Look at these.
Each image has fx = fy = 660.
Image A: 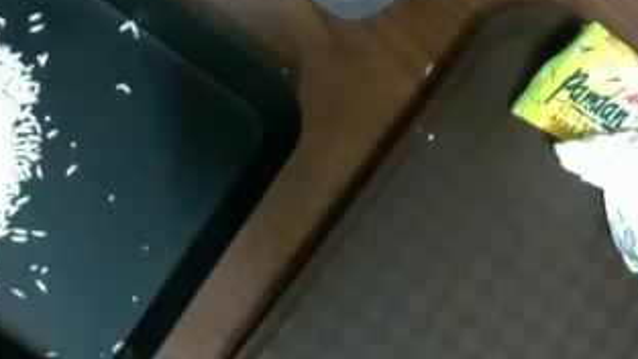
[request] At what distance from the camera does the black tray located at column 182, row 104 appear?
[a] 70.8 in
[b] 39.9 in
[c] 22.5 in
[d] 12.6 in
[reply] d
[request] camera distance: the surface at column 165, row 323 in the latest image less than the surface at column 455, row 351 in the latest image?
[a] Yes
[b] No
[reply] a
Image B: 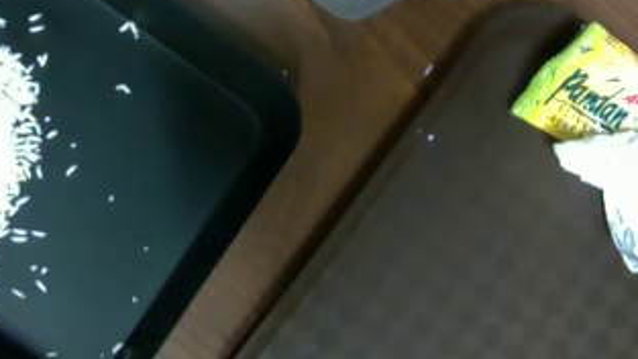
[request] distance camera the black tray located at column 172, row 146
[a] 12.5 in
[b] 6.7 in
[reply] a
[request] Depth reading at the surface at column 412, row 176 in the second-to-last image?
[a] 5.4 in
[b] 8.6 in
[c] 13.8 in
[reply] c
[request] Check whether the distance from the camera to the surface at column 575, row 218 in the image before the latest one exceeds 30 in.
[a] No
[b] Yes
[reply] a
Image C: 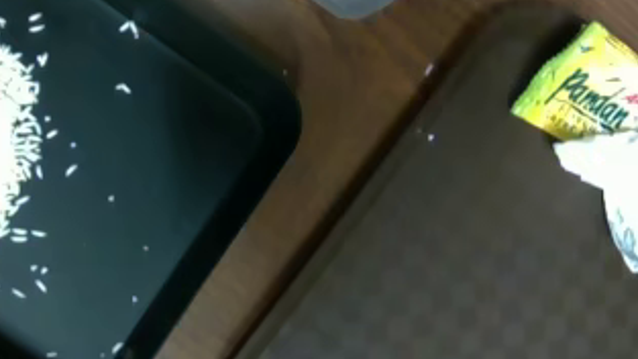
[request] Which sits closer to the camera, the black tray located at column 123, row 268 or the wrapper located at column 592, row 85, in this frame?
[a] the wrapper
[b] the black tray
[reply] b
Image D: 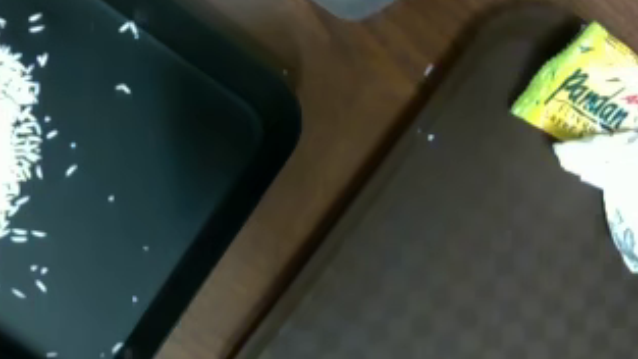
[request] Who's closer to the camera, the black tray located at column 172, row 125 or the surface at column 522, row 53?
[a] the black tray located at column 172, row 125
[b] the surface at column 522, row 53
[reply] a
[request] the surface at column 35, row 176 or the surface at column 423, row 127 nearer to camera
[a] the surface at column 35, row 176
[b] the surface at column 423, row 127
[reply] a
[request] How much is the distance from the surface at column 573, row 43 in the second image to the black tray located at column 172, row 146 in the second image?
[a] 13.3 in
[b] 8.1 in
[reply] b
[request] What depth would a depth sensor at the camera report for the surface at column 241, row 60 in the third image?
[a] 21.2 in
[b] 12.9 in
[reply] b
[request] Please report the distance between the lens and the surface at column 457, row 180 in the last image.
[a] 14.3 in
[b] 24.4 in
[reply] a
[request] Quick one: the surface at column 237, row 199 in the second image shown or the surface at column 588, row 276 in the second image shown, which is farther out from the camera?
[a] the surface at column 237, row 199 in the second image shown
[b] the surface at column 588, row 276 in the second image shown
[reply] b
